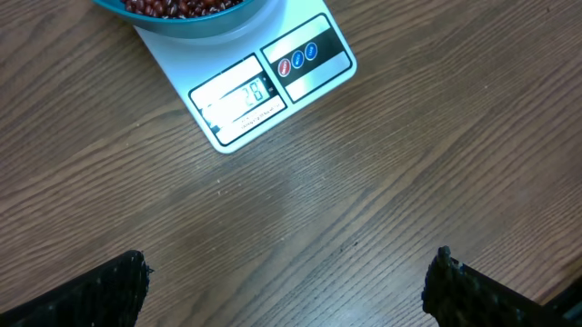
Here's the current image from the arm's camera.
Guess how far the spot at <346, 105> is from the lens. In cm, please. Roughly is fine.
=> About 29 cm
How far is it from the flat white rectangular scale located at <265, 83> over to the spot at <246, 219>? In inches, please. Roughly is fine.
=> About 5 in
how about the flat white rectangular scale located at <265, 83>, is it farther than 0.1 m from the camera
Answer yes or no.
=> Yes
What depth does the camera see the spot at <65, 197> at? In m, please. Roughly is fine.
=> About 0.26 m
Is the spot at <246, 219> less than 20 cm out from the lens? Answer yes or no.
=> No
